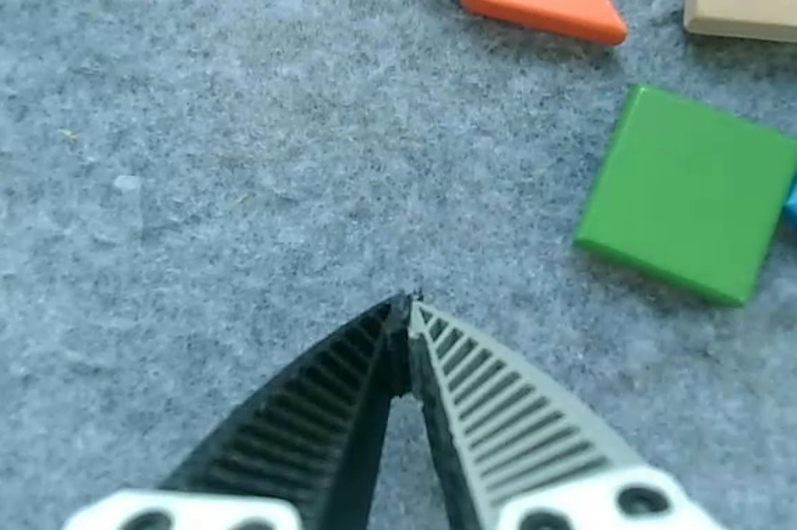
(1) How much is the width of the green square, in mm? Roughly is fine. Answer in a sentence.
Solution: Width-wise, the green square comes in at 34 millimetres.
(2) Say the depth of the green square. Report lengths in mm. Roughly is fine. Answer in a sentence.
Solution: The scene depth at the green square is 124 millimetres.
